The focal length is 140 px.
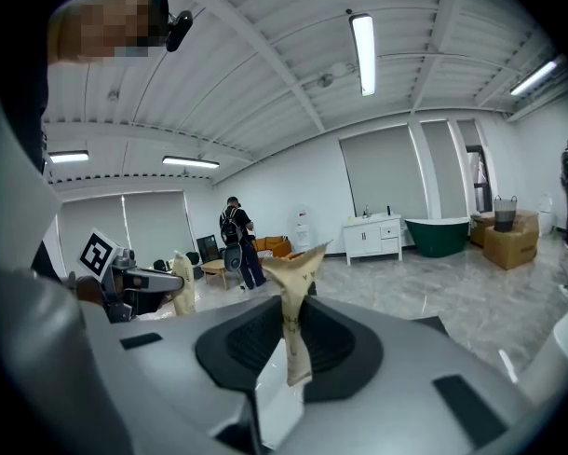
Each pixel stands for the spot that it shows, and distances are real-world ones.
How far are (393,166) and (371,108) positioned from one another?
3.914 feet

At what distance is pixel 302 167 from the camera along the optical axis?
3030 mm

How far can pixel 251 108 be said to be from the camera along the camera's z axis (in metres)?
1.767

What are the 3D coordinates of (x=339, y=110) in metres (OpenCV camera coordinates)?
(0.983, -2.150, 2.014)

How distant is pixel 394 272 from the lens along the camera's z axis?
1.678m

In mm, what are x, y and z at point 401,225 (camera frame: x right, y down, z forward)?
(2331, -48, 2264)

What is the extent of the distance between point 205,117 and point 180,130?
0.497m

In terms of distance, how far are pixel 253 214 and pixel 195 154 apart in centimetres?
209.0

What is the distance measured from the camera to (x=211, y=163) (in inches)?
102.87

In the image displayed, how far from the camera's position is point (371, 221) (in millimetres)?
2102

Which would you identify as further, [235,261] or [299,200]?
[299,200]

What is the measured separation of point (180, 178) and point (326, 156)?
13.213 ft

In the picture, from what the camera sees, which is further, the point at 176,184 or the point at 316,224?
the point at 176,184

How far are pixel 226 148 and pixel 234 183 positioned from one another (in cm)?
142.8

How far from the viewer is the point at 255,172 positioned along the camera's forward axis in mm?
3638

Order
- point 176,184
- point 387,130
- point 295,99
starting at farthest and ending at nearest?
point 176,184 → point 387,130 → point 295,99

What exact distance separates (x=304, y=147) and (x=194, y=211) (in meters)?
3.589

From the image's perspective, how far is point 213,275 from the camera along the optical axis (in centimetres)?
342.5

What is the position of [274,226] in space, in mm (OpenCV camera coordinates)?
(-252, -37, 3606)

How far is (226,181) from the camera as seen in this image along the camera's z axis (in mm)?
4193

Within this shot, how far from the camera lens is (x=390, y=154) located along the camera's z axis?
7.010 ft

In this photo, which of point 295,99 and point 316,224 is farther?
point 316,224

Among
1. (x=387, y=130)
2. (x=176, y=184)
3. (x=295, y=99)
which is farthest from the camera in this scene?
(x=176, y=184)
